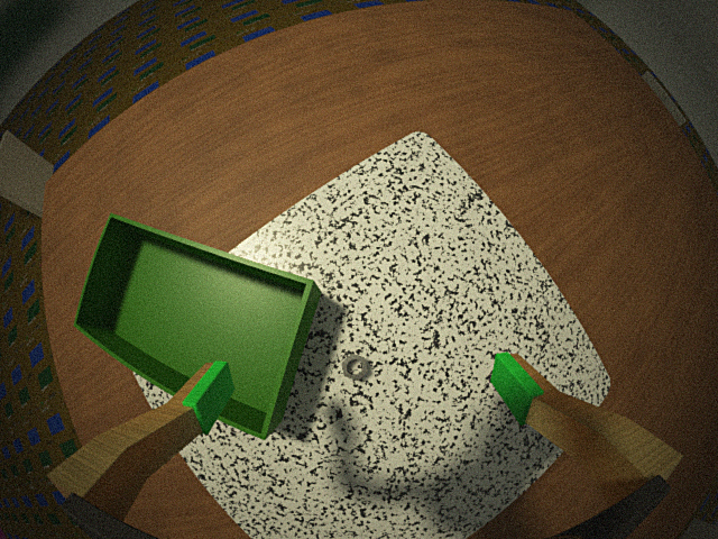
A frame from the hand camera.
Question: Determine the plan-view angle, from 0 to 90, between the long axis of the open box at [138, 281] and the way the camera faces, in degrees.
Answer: 78°

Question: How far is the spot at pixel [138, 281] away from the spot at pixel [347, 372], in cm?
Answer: 19.1 centimetres

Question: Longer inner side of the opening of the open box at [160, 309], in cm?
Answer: 17.8 centimetres

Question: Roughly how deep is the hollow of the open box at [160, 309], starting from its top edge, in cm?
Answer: 3.9 centimetres

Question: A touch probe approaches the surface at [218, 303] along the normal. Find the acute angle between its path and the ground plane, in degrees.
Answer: 90°

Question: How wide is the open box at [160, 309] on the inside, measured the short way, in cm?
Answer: 9.2 centimetres

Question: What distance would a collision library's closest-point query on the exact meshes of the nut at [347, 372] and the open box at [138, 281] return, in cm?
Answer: 2.8 centimetres

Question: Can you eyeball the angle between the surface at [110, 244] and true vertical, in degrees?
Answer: 0°

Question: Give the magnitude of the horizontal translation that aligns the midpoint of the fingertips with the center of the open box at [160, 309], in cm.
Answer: 13.1 centimetres

